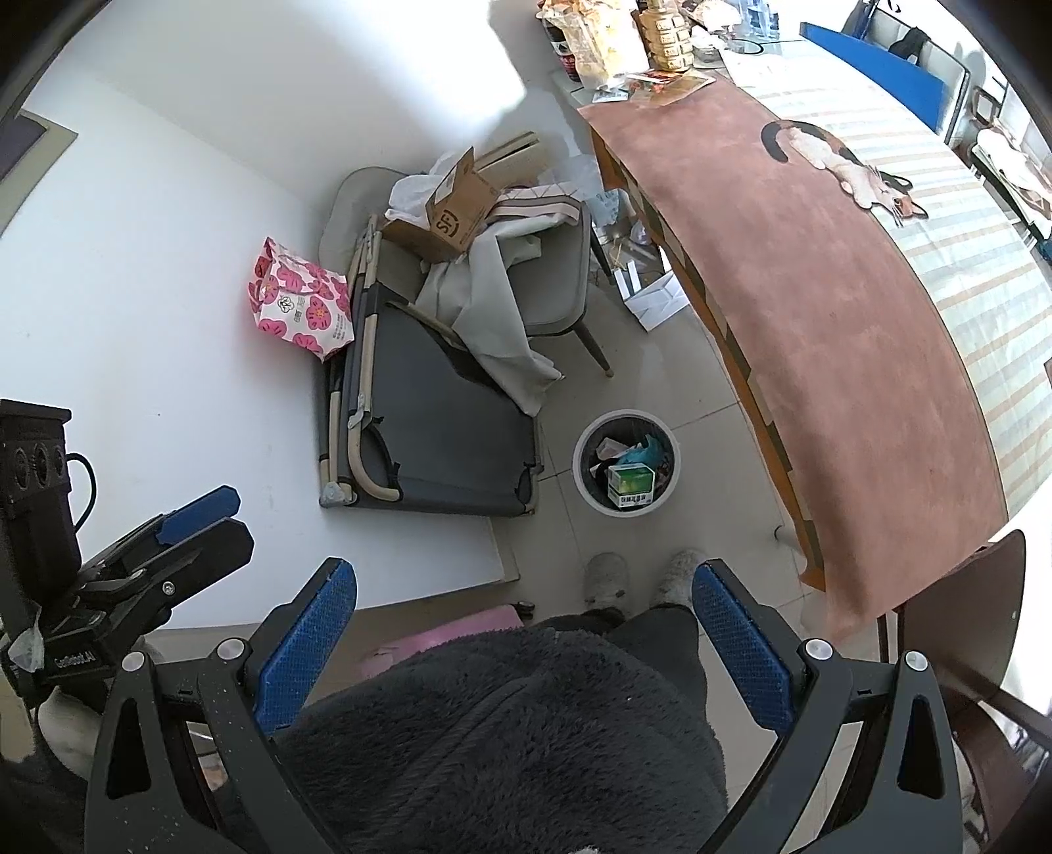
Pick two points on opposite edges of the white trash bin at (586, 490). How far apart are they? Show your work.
Real size ≈ 24.8 cm
Edges: (626, 409), (626, 517)
Size in the image = 517 - 409 = 108 px
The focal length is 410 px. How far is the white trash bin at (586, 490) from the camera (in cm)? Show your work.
Depth = focal length * real size / size in the image = 410 * 24.8 / 108 = 94.1 cm
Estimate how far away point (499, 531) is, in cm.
119.2
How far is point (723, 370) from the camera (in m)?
1.065
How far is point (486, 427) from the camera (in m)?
1.019
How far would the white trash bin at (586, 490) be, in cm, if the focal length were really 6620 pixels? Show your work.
Depth = focal length * real size / size in the image = 6620 * 24.8 / 108 = 1520.1 cm
